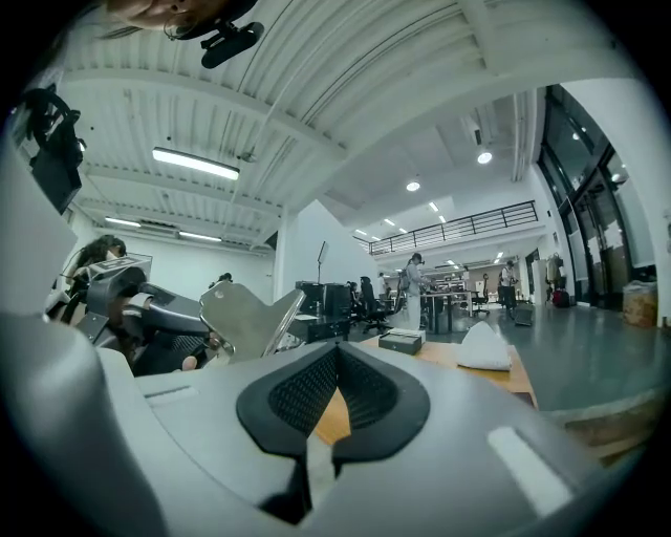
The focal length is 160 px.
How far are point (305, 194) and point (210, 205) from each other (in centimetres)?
230.2

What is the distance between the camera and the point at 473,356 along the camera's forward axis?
0.535 metres

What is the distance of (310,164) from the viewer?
76.16 inches

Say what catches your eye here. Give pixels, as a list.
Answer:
- plate (245, 315)

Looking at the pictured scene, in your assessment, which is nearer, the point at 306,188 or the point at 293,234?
the point at 306,188

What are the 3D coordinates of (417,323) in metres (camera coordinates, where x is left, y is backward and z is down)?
(-1.369, -2.482, 0.990)

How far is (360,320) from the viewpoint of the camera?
12.595 feet

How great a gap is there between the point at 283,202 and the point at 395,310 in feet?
9.558

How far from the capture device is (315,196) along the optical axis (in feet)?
7.649

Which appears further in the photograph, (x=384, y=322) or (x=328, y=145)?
(x=384, y=322)

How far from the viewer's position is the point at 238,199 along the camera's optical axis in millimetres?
2521

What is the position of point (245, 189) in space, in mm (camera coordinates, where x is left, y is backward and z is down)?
(1613, -2380, -1342)

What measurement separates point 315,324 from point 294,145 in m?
2.002

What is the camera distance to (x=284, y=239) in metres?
2.627

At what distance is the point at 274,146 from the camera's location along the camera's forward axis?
1585mm

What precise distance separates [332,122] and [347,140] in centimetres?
28.7

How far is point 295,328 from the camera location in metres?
1.373

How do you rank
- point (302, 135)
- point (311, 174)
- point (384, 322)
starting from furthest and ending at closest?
point (384, 322) > point (311, 174) > point (302, 135)
